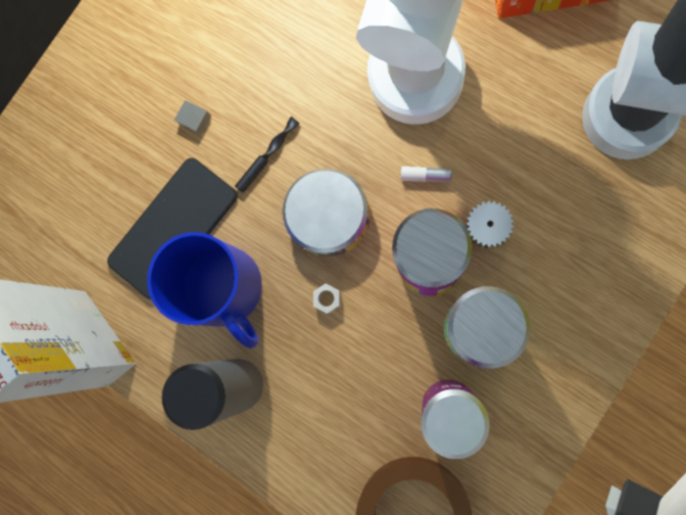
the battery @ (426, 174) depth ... 649 millimeters.
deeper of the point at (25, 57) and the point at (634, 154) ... The point at (25, 57).
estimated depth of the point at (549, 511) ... 1492 millimeters.
